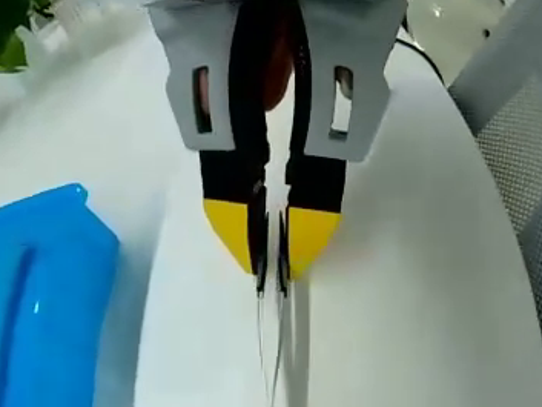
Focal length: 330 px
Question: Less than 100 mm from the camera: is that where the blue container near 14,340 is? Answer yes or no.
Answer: No.

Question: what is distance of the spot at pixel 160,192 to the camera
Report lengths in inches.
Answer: 8.4 in.

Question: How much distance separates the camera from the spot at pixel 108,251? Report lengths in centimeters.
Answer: 17.9 cm.

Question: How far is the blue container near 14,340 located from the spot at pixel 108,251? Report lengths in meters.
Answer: 0.107 m.

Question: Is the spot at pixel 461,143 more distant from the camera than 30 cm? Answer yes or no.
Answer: No.

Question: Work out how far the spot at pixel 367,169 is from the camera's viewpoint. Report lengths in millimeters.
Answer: 195 mm.

